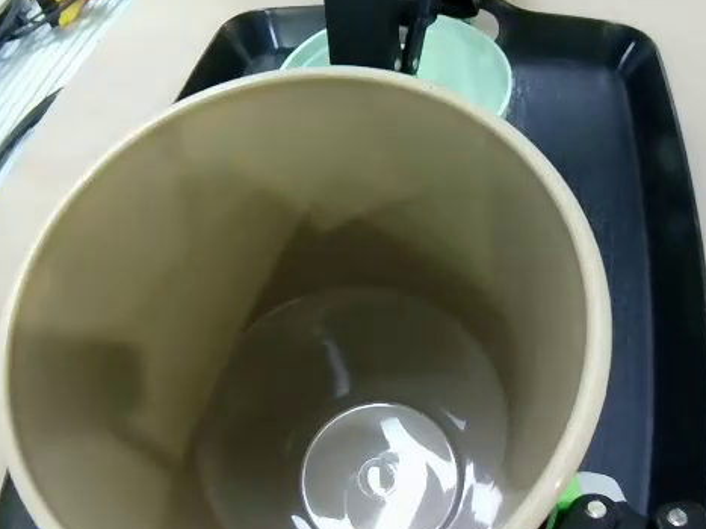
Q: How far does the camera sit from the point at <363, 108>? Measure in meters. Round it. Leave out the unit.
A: 0.11
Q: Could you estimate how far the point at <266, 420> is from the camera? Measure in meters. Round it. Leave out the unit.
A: 0.15
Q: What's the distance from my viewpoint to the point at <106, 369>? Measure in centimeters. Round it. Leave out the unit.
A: 10
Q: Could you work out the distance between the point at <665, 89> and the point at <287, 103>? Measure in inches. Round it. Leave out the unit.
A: 10
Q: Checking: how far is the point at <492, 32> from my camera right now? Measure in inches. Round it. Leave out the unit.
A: 13
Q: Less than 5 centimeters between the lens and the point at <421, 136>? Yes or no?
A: No
